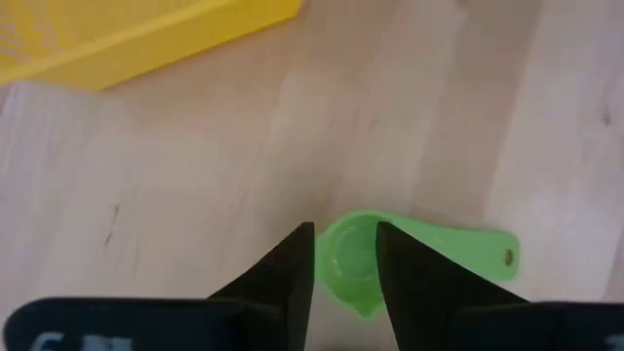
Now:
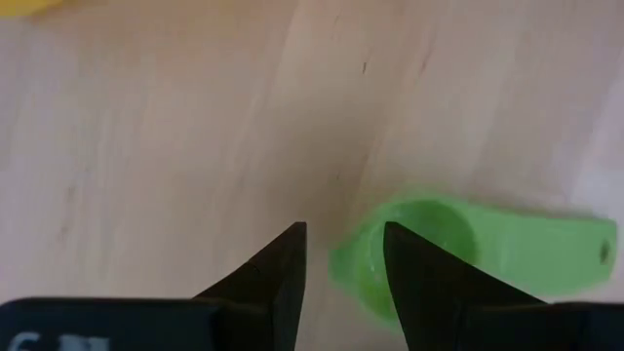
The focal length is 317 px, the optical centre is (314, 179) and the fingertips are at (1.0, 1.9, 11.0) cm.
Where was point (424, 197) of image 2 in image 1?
[373, 214]
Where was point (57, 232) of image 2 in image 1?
[99, 244]
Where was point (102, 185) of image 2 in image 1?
[138, 208]
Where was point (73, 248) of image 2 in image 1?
[110, 257]
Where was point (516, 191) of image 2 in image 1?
[441, 210]
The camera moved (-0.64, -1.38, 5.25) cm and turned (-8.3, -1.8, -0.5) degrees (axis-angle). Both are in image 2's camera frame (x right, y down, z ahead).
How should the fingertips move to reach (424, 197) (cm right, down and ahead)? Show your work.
Same point in image 1: (373, 214)
Lens distortion: small
Corrected for the turn = (373, 214) rotated by (8.3, 1.8, 0.5) degrees = (383, 169)
Disparity in x = 383 - 424 = -41 px
Pixels from centre = 383 - 314 = 69 px
Depth = (focal length × move right - pixels from centre × move ahead) / disparity = (317 × (-0.64) - 69 × 5.25) / (-41) = (-202.88 - 362.25) / (-41) = -565.13 / (-41) = 13.8 cm
Right of the camera = (x - centre x) × depth / focal length = (424 - 314) × 13.8 / 317 = 4.8 cm
Down from the camera = (y - centre y) × depth / focal length = (197 - 179) × 13.8 / 317 = 0.8 cm
From the fingertips = (right, down, depth) - fingertips = (4.8, 0.8, 13.8) - (1.0, 1.9, 11.0) = (3.8, -1.1, 2.8) cm
Would the fingertips close on that exact spot? no
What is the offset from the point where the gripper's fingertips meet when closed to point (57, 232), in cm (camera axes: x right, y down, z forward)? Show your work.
Same point in image 1: (99, 244)
Lens distortion: small
Corrected for the turn = (99, 244) rotated by (8.3, 1.8, 0.5) degrees = (117, 195)
Disparity in x = 117 - 57 = 60 px
Pixels from centre = 117 - 314 = -197 px
Depth = (focal length × move right - pixels from centre × move ahead) / disparity = (317 × (-0.64) - (-197) × 5.25) / 60 = (-202.88 - (-1034.25)) / 60 = 831.37 / 60 = 13.9 cm
Right of the camera ≈ -11.5 cm
Down from the camera ≈ 2.4 cm
From the fingertips = (right, down, depth) - fingertips = (-11.5, 2.4, 13.9) - (1.0, 1.9, 11.0) = (-12.5, 0.5, 2.9) cm
Would the fingertips close on that exact spot? no
